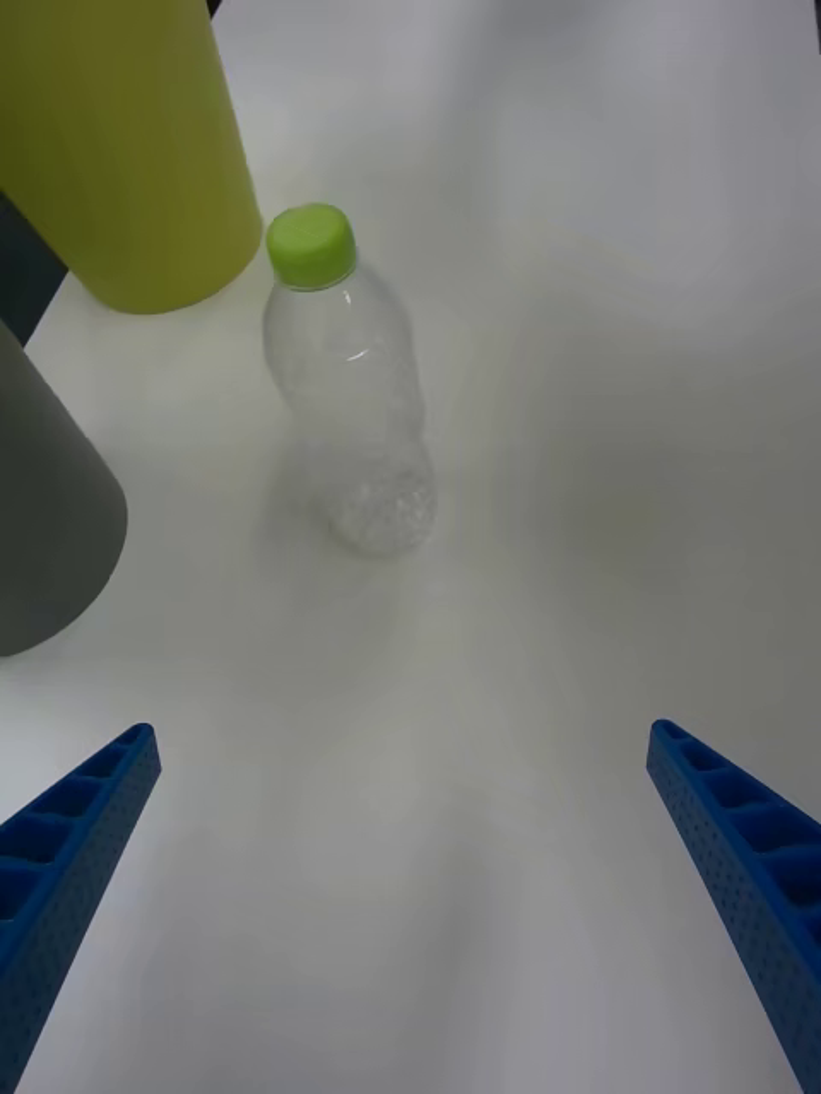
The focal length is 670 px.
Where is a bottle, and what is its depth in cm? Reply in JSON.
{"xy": [353, 411], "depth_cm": 28.7}
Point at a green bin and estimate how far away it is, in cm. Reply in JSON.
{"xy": [120, 156], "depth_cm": 41.4}
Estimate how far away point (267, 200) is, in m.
0.578
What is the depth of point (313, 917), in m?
0.327
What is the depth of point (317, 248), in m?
0.233
